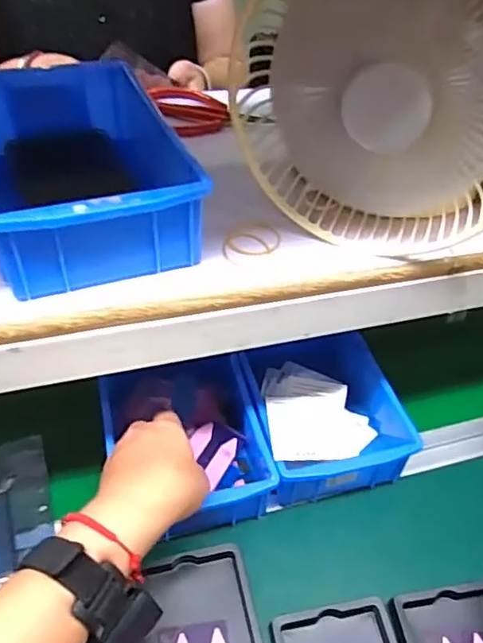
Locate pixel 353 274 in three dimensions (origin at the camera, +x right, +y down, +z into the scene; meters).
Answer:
(0.080, -0.032, 0.409)

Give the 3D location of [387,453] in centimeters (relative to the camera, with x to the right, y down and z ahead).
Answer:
(12.9, 11.6, 49.6)

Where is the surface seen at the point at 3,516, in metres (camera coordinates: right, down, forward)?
(-0.203, 0.169, 0.506)

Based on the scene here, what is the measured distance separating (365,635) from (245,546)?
0.387ft

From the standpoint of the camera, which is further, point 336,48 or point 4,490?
point 4,490

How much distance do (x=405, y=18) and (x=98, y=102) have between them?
0.248 metres

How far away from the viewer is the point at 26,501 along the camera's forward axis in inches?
20.34

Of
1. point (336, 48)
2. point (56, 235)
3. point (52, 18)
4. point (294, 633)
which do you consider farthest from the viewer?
point (52, 18)

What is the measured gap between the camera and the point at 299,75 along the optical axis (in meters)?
0.397

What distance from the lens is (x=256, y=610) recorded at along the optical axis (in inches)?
17.35

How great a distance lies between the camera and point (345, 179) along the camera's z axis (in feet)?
1.427

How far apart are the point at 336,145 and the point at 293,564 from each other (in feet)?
1.112

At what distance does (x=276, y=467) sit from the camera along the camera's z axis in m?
0.474

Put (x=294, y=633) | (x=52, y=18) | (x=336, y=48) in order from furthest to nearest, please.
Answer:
(x=52, y=18) → (x=294, y=633) → (x=336, y=48)

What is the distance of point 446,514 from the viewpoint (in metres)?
0.536

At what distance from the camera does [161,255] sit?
1.251 feet

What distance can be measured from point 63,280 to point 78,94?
0.627 feet

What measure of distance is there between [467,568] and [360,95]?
1.318 ft

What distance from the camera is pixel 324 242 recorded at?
0.426 m

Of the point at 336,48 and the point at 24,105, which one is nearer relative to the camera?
the point at 336,48

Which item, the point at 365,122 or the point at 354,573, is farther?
the point at 354,573

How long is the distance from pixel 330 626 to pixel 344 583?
46mm

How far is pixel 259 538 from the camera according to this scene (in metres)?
0.489
